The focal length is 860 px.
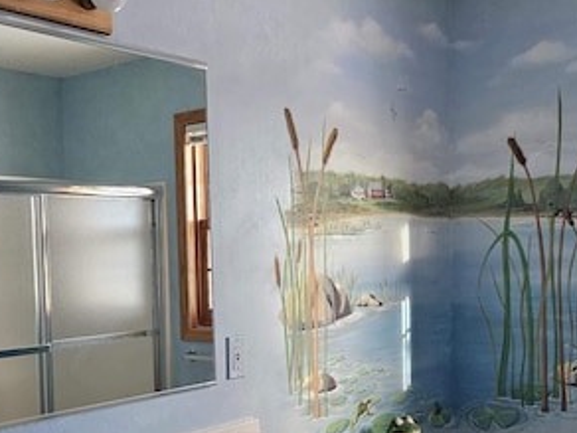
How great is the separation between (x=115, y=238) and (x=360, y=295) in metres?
1.03

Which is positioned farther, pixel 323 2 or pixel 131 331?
pixel 323 2

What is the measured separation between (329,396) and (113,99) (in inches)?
45.9

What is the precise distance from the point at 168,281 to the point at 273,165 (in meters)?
0.52

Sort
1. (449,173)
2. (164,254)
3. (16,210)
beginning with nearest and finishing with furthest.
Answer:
(16,210)
(164,254)
(449,173)

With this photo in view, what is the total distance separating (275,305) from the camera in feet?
8.04

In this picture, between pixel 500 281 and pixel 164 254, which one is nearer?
pixel 164 254

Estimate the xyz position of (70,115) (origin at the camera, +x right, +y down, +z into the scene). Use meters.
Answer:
(-0.48, -0.22, 1.89)

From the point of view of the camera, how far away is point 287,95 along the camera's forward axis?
254cm

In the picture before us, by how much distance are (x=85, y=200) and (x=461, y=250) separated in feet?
5.67

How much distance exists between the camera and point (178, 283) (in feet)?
7.08

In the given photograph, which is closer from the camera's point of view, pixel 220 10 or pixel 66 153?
pixel 66 153

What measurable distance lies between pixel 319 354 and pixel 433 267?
0.78 m

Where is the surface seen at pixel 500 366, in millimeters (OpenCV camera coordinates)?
(770, 550, 3157)

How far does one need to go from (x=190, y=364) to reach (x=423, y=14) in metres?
1.67

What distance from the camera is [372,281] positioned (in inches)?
112

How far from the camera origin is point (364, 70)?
9.42 ft

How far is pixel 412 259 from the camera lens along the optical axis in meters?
3.08

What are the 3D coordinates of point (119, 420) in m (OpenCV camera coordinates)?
(-0.40, 0.48, 1.96)

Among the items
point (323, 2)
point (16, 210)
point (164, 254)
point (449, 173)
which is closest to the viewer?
point (16, 210)

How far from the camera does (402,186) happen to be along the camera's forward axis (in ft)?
9.98

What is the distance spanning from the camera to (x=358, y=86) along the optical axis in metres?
2.84

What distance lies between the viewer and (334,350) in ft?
8.75
